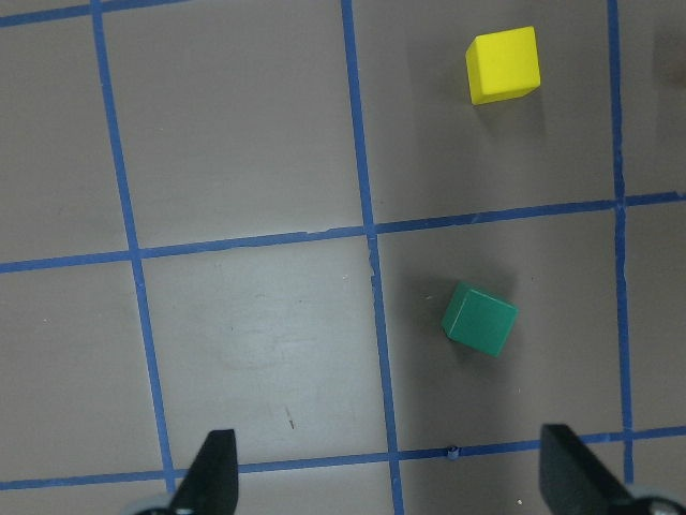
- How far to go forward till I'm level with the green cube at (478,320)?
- 28.7 centimeters
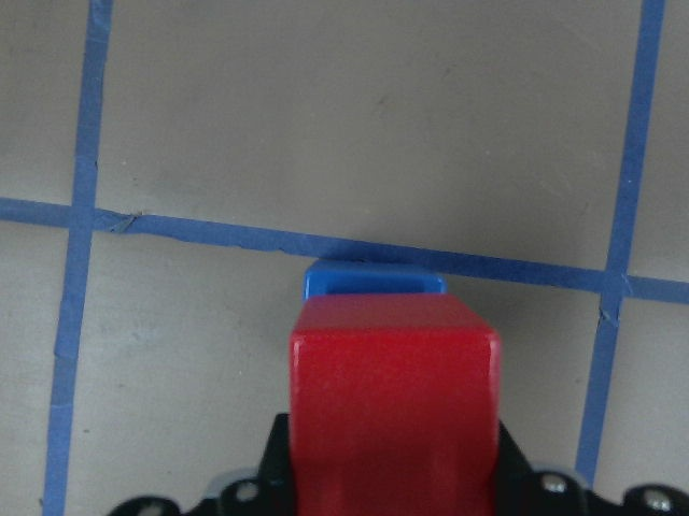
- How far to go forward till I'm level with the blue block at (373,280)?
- 2.0 centimeters
